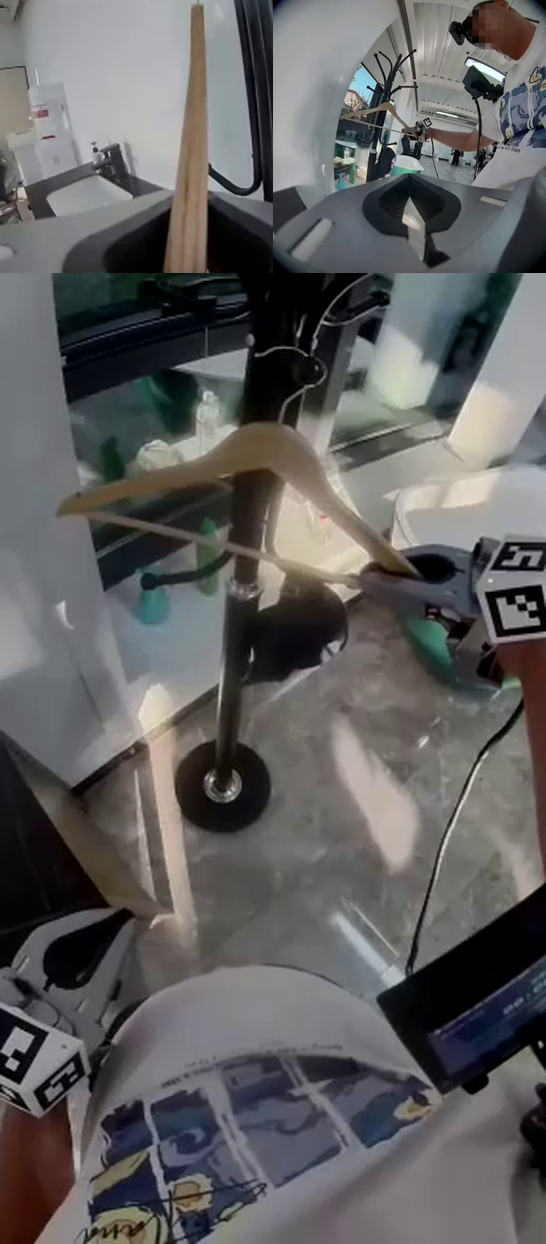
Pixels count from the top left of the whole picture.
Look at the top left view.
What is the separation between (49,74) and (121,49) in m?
1.41

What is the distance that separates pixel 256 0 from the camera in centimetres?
13.9

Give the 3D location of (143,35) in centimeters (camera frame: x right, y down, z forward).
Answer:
(1.3, -36.7, 67.9)

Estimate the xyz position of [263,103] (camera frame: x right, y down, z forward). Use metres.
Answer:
(0.130, -0.030, 0.178)

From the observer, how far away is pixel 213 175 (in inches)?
12.61

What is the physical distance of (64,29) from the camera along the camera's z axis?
136.9cm

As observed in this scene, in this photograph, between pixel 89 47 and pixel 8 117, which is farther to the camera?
pixel 8 117

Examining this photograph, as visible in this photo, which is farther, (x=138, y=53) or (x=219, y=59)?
(x=138, y=53)

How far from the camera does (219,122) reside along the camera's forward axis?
533mm

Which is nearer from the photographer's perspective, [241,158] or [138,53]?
[241,158]

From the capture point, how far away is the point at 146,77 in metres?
0.74

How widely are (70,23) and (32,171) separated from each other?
163.2cm

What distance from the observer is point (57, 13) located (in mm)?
1437

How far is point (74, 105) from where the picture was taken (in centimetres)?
151.1

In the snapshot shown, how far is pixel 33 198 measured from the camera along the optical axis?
102.4cm

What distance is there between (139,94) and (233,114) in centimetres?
41.8

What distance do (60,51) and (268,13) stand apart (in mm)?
1677

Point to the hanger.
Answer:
(191,147)
